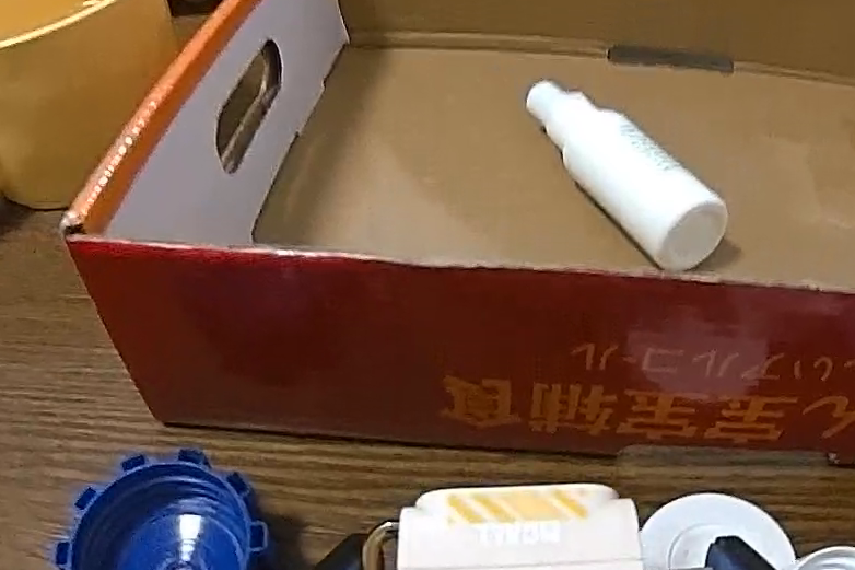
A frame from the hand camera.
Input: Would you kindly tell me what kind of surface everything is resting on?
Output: A brown wood-grain surface
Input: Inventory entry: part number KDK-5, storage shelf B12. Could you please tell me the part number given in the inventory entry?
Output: KDK-5
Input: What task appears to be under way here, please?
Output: It looks as though a small bottle is being placed into or picked out of an open box.
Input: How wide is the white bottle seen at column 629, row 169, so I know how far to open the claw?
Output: 2.9 centimeters
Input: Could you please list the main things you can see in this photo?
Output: Cardboard box, white bottle, blue ridged object, yellow container, gripper parts
